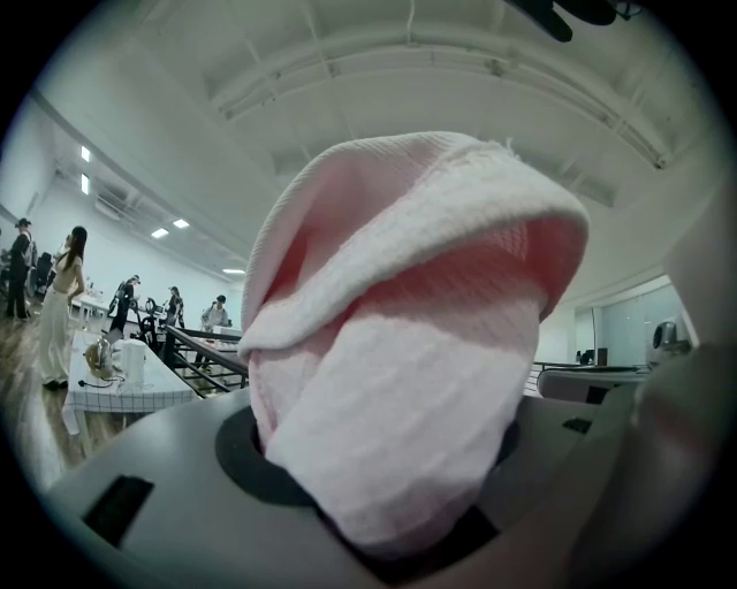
**Question:** Measure how far the surface at 342,132 and the surface at 265,208 are from each other. In meters, please. Roughly is fine.
**Answer:** 1.6m.

**Question:** Measure how far the surface at 248,219 and the surface at 240,171 are from each other. In meters, please. Roughly is fine.
**Answer:** 0.7m.

**Question:** Measure how far the surface at 221,232 and the surface at 227,169 are from each other. In meters, please. Roughly is fine.
**Answer:** 0.8m.

**Question:** The surface at 265,208 or the surface at 342,132: which one is nearer the camera?
**Answer:** The surface at 342,132.

**Question:** Depth to the surface at 248,219, please. In meters, please. Roughly is fine.
**Answer:** 2.0m.

**Question:** What's the depth of the surface at 227,169 in this frame in meters? Roughly is fine.
**Answer:** 1.5m.

**Question:** If I'm looking through this camera, how far away is the surface at 240,171 in meters? Roughly is fine.
**Answer:** 1.7m.

**Question:** What depth does the camera see the surface at 221,232 at in meters? Roughly is fine.
**Answer:** 1.7m.

